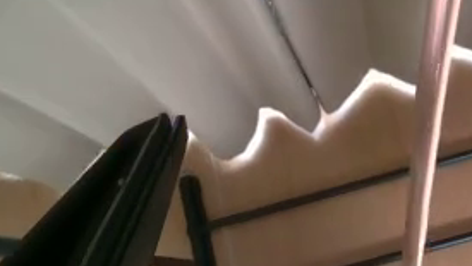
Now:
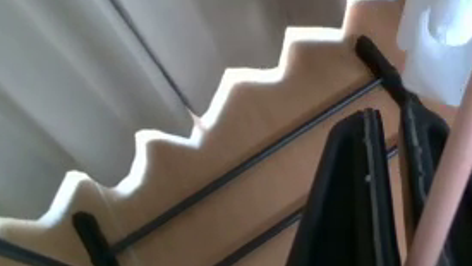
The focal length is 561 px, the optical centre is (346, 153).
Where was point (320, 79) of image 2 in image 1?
[466, 112]
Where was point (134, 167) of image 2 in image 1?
[251, 145]
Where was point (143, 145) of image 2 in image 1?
[264, 122]
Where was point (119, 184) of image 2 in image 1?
[232, 159]
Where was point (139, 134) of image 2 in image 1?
[263, 110]
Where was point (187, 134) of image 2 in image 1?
[311, 128]
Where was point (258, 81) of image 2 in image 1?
[400, 93]
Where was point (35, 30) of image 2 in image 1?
[192, 28]
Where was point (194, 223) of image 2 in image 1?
[294, 226]
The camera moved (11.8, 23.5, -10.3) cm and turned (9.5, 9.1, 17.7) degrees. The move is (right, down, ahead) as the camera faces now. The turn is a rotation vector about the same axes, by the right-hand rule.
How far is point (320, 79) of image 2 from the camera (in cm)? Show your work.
In image 1: (466, 112)
Lens distortion: small
Corrected for the turn = (466, 112) rotated by (-9.5, -9.1, -17.7) degrees = (373, 184)
Shift in y = 184 − 79 = 105 px
Pixels from centre = 184 − 153 = 31 px
Depth = (focal length × move down − pixels from centre × move ahead) ÷ shift = (561 × 23.5 − 31 × (-10.3)) ÷ 105 = (13183.5 − (-319.3)) ÷ 105 = 13502.8 ÷ 105 = 128.6 cm
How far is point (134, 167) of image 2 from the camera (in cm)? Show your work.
In image 1: (251, 145)
Lens distortion: small
Corrected for the turn = (251, 145) rotated by (-9.5, -9.1, -17.7) degrees = (172, 284)
Shift in y = 284 − 167 = 117 px
Pixels from centre = 284 − 153 = 131 px
Depth = (focal length × move down − pixels from centre × move ahead) ÷ shift = (561 × 23.5 − 131 × (-10.3)) ÷ 117 = (13183.5 − (-1349.3)) ÷ 117 = 14532.8 ÷ 117 = 124.2 cm
